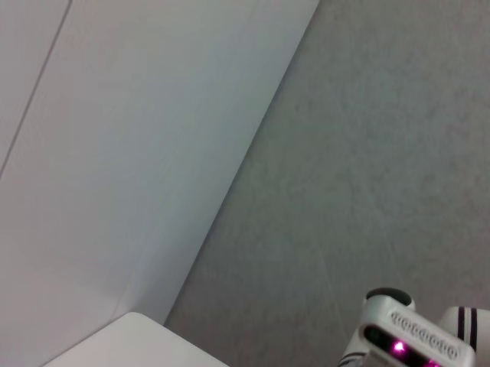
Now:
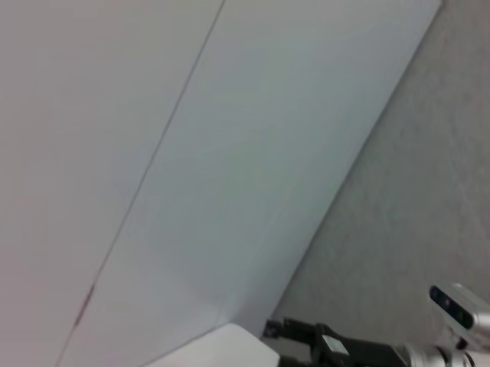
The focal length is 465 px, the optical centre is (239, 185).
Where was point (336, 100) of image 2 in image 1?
[226, 80]
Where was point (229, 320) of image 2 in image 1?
[130, 311]
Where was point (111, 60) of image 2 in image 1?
out of view
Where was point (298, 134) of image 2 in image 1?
[188, 119]
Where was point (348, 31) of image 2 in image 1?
[232, 10]
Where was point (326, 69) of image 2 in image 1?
[211, 50]
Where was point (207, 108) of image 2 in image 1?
[70, 102]
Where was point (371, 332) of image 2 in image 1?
[275, 303]
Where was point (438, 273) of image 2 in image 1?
[334, 242]
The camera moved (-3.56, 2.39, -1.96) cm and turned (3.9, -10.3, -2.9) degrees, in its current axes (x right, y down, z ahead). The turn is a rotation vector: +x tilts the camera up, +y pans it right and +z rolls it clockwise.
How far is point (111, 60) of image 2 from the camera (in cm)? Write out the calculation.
Same point in image 1: out of view, so can't triangulate
Depth ≈ 31.1 cm
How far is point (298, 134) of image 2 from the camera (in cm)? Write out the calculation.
Same point in image 1: (188, 119)
Lens distortion: small
With the camera's turn undone = (188, 119) rotated by (-3.9, 10.3, 2.9) degrees = (274, 151)
Disparity in x = 274 − 298 = -24 px
Pixels from centre = 274 − 239 = 35 px
Depth = (focal length × move right − pixels from centre × move ahead) ÷ disparity = (465 × (-3.56) − 35 × (-1.96)) ÷ (-24) = (-1655.4 − (-68.6)) ÷ (-24) = -1586.8 ÷ (-24) = 66.1 cm
